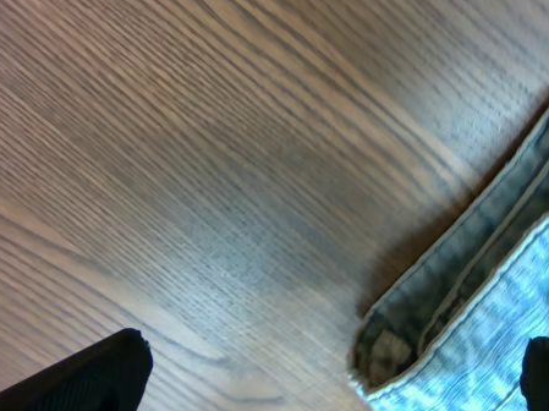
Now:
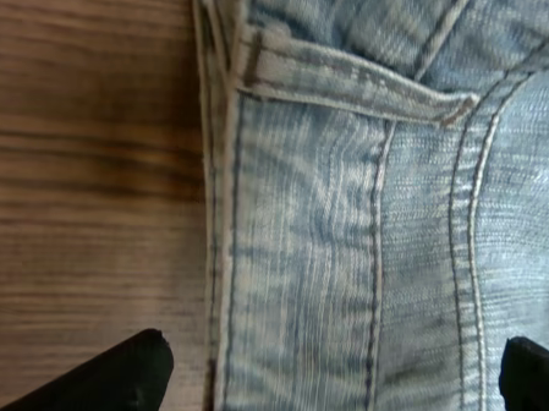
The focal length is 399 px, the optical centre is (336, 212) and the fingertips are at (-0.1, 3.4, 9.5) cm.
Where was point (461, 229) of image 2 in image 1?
out of view
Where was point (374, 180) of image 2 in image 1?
out of view
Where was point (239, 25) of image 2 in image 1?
out of view
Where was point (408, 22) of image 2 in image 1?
out of view
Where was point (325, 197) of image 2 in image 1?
out of view
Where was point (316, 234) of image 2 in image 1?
[545, 296]
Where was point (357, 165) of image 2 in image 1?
out of view
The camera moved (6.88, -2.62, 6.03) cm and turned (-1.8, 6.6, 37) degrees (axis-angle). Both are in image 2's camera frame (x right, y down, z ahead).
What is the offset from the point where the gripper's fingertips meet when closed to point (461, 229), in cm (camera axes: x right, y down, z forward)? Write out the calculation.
In image 1: out of view, so can't triangulate
Depth: about 11.3 cm
Right of the camera = (x - centre x) * depth / focal length = (461 - 336) * 11.3 / 399 = 3.5 cm
Down from the camera = (y - centre y) * depth / focal length = (229 - 212) * 11.3 / 399 = 0.5 cm
Offset = (right, down, depth) - fingertips = (3.5, 0.5, 11.3) - (-0.1, 3.4, 9.5) = (3.6, -2.9, 1.8) cm
Would the fingertips close on that exact spot? no
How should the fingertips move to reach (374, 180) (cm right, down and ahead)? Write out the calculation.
In image 1: out of view, so can't triangulate
Depth: about 10.2 cm
Right of the camera = (x - centre x) * depth / focal length = (374 - 336) * 10.2 / 399 = 1.0 cm
Down from the camera = (y - centre y) * depth / focal length = (180 - 212) * 10.2 / 399 = -0.8 cm
Offset = (right, down, depth) - fingertips = (1.0, -0.8, 10.2) - (-0.1, 3.4, 9.5) = (1.1, -4.2, 0.7) cm
Would the fingertips close on that exact spot? no
